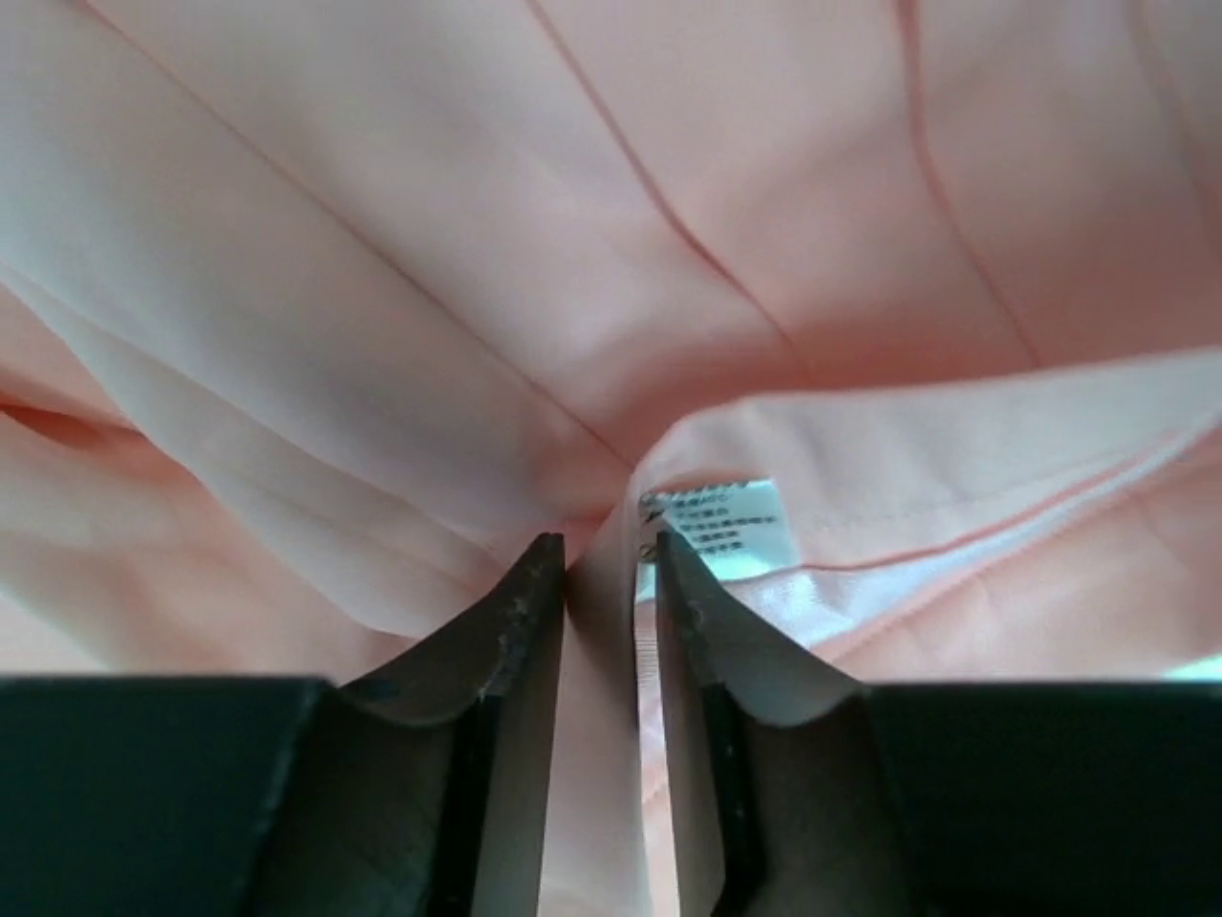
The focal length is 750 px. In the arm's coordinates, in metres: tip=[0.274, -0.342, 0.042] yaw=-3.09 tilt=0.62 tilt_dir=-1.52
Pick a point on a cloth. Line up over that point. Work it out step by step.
Cloth: at (384, 287)
Where the gripper would land: (605, 541)
Gap right in the image ~ -0.038 m
Gap up in the image ~ 0.050 m
Image right, in the arm's axes = (cos(yaw), sin(yaw)) = (cos(-3.09), sin(-3.09)) = (-0.999, -0.052)
Image up, in the arm's axes = (-sin(yaw), cos(yaw)) = (0.052, -0.999)
Move = gap right * image right + gap up * image up = -0.038 * (-0.999, -0.052) + 0.050 * (0.052, -0.999) = (0.041, -0.048) m
Target = tip + move = (0.274, -0.342) + (0.041, -0.048) = (0.315, -0.390) m
Length of the move = sqrt(0.041**2 + (-0.048)**2) = 0.063 m
Already lined up (within 0.02 m)? 0.063 >= 0.02, so no
